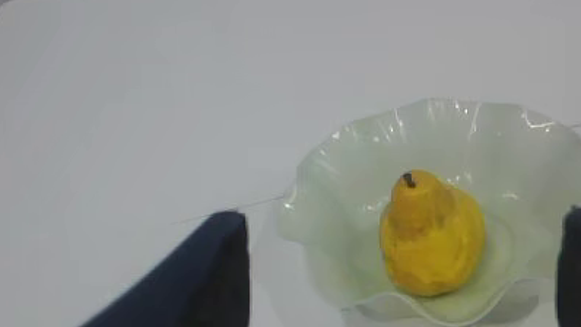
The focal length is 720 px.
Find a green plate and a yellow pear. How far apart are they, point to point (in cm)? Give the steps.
Green plate: pixel (551, 168), depth ~ 51.2 cm
Yellow pear: pixel (432, 235), depth ~ 43.4 cm
Difference in the image plane ~ 9.4 cm
Depth difference = 51.2 - 43.4 = 7.8 cm
Distance = sqrt(difference in the image plane**2 + depth difference**2) = sqrt(9.4**2 + 7.8**2) = 12.2 cm
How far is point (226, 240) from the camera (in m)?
0.10
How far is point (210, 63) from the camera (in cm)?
79.7
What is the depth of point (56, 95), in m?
0.77
